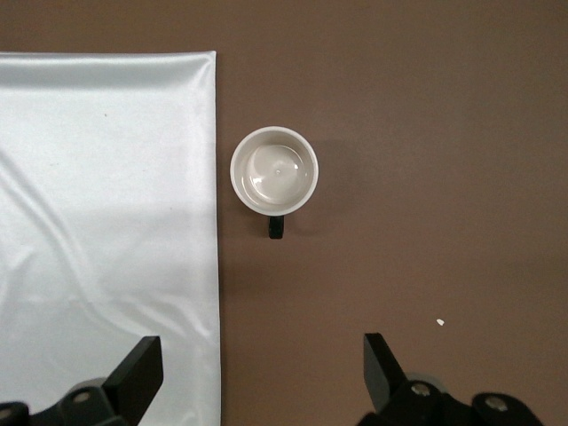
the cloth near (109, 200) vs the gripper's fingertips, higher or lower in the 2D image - higher
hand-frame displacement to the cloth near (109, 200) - 22 cm left, 4 cm up and 31 cm forward
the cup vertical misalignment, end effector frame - 8 cm up
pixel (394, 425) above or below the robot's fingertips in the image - below
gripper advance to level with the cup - 30 cm
